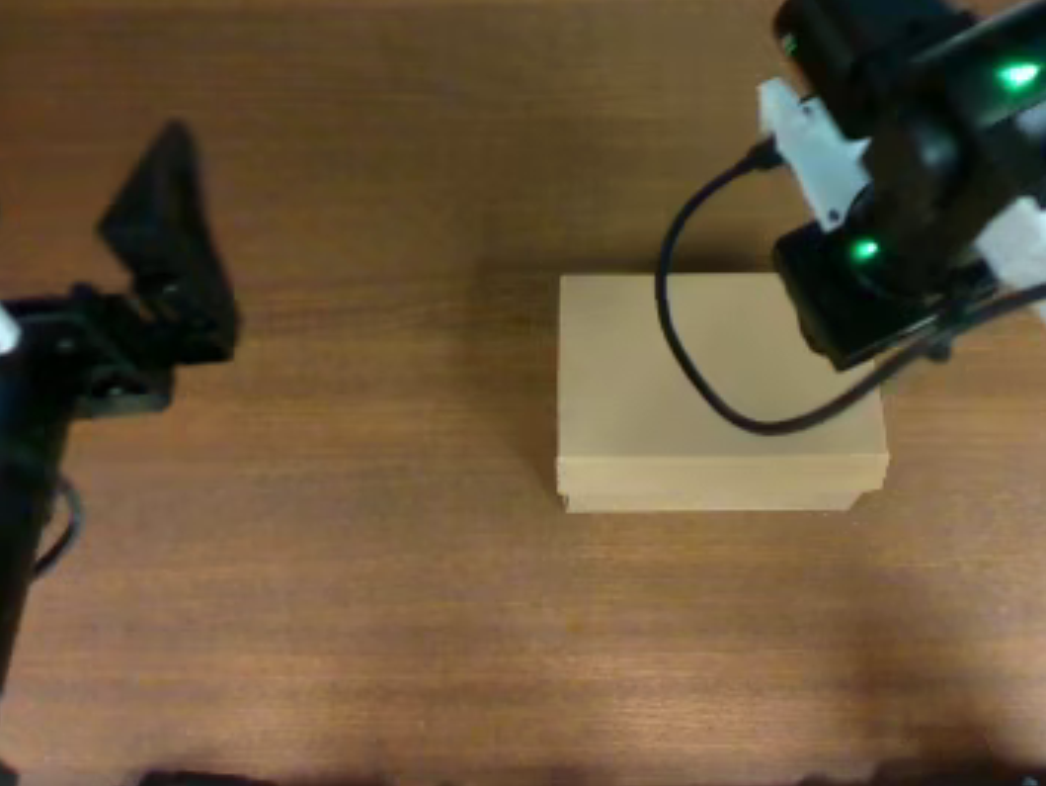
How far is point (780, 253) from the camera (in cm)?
61.4
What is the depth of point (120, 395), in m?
0.471
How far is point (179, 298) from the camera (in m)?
0.458
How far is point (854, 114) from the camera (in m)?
0.541
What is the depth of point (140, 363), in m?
0.454
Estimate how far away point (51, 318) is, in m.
0.433
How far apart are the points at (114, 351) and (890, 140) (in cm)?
27.3
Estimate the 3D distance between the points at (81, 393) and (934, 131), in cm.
30.2
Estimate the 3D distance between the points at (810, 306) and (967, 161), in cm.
16.5
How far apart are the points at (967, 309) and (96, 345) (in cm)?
37.6
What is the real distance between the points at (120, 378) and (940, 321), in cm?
35.3
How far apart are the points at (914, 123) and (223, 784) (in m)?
0.507
